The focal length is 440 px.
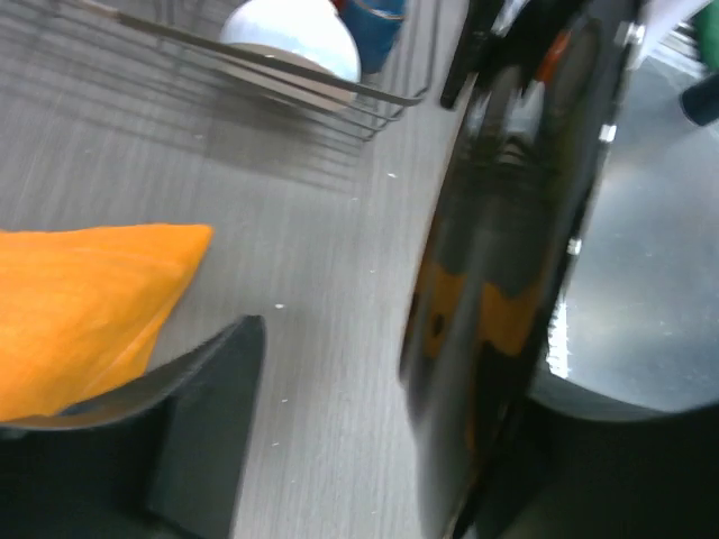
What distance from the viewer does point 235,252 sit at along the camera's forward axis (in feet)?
1.269

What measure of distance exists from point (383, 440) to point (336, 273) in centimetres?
15.6

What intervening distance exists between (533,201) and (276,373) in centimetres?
32.8

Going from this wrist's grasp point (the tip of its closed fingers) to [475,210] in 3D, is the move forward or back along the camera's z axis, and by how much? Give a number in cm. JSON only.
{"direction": "back", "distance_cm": 5.6}

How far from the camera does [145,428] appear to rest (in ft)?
0.215

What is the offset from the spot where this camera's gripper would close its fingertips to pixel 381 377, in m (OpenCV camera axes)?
(0.022, 0.078, 0.253)

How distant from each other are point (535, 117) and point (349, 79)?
0.972 feet

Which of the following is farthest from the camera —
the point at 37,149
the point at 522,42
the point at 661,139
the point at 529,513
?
the point at 661,139

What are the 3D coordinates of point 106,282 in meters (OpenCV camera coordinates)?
(-0.159, 0.006, 0.274)

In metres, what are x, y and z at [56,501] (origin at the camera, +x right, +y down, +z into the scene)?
(-0.036, 0.027, 0.051)

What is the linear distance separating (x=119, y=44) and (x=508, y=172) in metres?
0.444

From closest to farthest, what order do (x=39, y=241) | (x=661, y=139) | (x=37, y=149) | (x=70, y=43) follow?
(x=39, y=241), (x=37, y=149), (x=70, y=43), (x=661, y=139)

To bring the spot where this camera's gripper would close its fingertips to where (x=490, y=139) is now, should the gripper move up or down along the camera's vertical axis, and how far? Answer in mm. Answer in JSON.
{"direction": "up", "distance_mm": 48}

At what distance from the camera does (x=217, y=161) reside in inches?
15.87

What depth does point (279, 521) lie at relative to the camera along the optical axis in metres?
0.341

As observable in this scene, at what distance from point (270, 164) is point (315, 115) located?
0.256 ft

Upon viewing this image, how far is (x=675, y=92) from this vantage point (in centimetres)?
70.0

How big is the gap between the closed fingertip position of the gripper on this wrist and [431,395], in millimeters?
53

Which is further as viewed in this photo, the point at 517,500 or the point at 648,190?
the point at 648,190

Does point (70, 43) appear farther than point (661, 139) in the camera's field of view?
No

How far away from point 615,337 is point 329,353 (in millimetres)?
348

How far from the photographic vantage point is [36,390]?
0.763ft

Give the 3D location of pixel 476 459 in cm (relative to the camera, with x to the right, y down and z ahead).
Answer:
(2.2, 3.5, 8.2)

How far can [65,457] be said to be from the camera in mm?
48

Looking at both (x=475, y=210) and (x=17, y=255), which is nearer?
(x=475, y=210)

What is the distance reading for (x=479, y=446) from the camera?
81 mm

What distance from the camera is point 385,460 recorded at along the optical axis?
1.259ft
